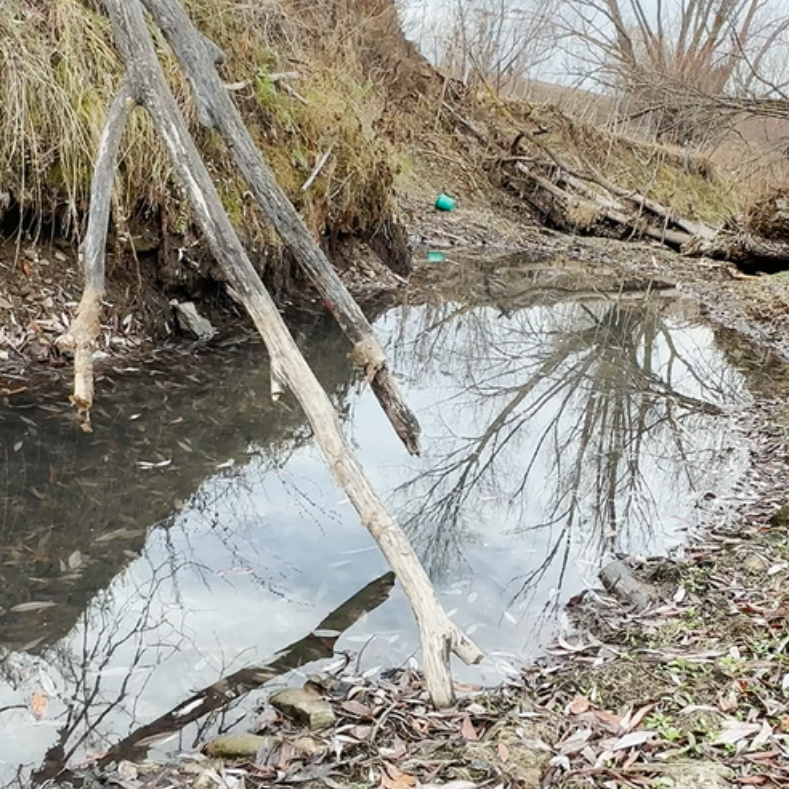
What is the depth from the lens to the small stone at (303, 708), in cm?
271.3
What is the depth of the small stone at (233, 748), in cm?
251.0
